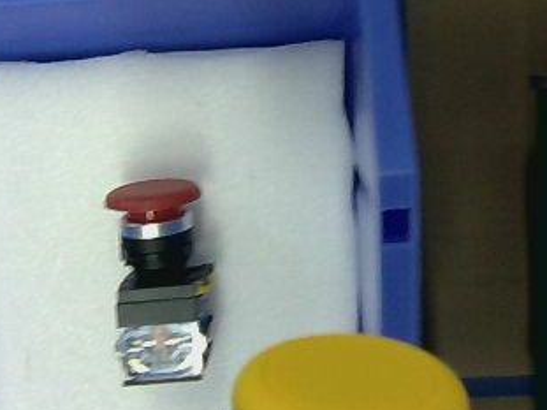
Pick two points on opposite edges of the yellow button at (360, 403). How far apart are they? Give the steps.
Real size ≈ 3.9 cm
Endpoints: (234, 396), (467, 409)
Size in the image = √((467 − 234)² + (409 − 396)²) = 233 px
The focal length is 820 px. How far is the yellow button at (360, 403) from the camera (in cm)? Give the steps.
Depth = focal length × real size / size in the image = 820 × 3.9 / 233 = 13.7 cm
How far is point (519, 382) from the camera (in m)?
0.382
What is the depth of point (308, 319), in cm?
34.9
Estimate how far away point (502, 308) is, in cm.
37.7
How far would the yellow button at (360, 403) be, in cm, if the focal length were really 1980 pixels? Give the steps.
Depth = focal length × real size / size in the image = 1980 × 3.9 / 233 = 33.1 cm
